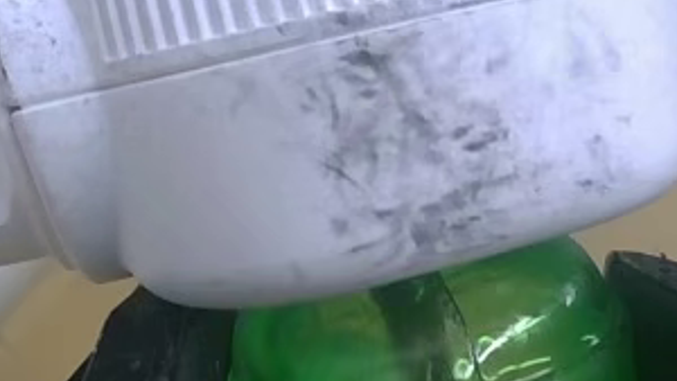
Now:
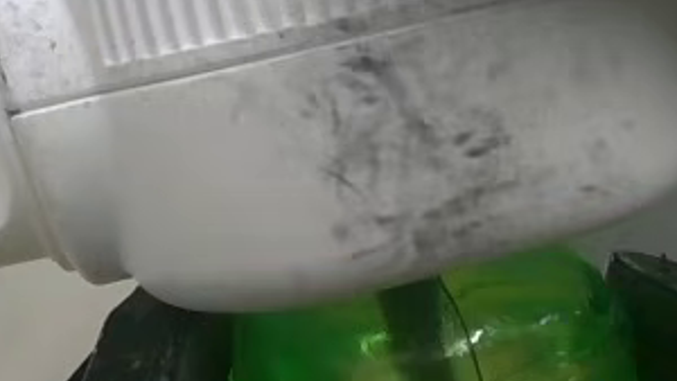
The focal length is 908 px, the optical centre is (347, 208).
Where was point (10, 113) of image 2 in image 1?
moved
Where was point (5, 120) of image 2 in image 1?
moved
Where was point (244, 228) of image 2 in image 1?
moved
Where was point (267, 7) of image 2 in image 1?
moved
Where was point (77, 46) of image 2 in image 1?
moved
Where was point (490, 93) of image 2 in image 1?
moved
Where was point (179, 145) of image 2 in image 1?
moved
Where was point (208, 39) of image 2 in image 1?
moved
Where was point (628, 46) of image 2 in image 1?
moved
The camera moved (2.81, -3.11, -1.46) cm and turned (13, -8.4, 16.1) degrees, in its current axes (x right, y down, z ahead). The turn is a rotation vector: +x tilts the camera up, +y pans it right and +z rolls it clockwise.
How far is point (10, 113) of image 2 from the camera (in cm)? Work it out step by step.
Same point in image 1: it moved, so can't triangulate
Depth by eye ≈ 6.8 cm
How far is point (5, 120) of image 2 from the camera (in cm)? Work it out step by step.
Same point in image 1: it moved, so can't triangulate
Depth by eye ≈ 6.8 cm
